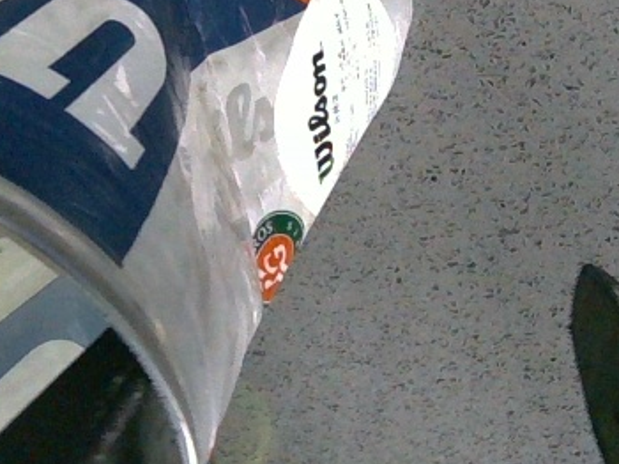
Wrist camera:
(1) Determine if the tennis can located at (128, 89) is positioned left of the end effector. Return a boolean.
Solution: True
